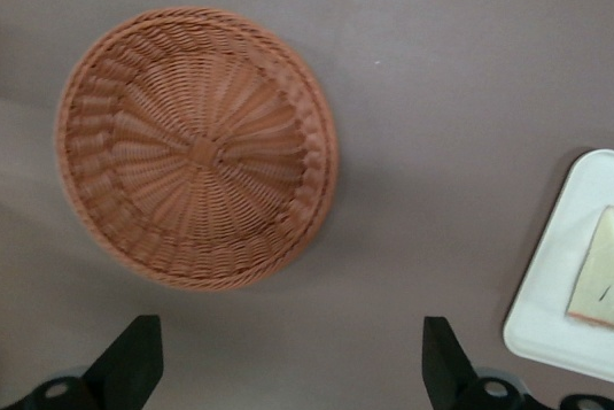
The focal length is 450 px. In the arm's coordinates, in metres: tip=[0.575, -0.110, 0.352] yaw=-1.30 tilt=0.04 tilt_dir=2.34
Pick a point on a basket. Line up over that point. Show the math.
Basket: pixel (196, 137)
Going straight down, the gripper lands at: (326, 177)
Offset right in the image ~ -0.145 m
Offset up in the image ~ 0.038 m
Image right, in the arm's axes = (cos(yaw), sin(yaw)) = (cos(-1.30), sin(-1.30)) = (0.267, -0.964)
Image up, in the arm's axes = (-sin(yaw), cos(yaw)) = (0.964, 0.267)
Move = offset right * image right + offset up * image up = -0.145 * (0.267, -0.964) + 0.038 * (0.964, 0.267) = (-0.002, 0.150) m
Goal = tip + move = (0.575, -0.110) + (-0.002, 0.150) = (0.573, 0.040) m
Length of the move = sqrt((-0.002)**2 + 0.150**2) = 0.150 m
Lined up before the move (within 0.02 m)? 0.150 >= 0.02, so no
